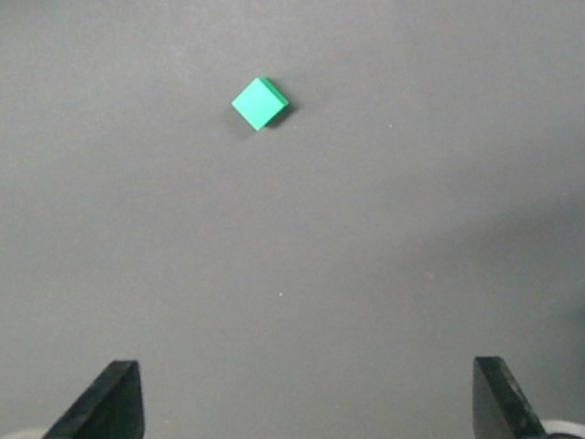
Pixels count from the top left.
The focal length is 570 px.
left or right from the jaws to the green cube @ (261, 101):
Left
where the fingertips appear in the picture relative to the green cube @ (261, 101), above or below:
Below
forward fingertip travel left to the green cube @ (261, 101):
39.5 centimetres
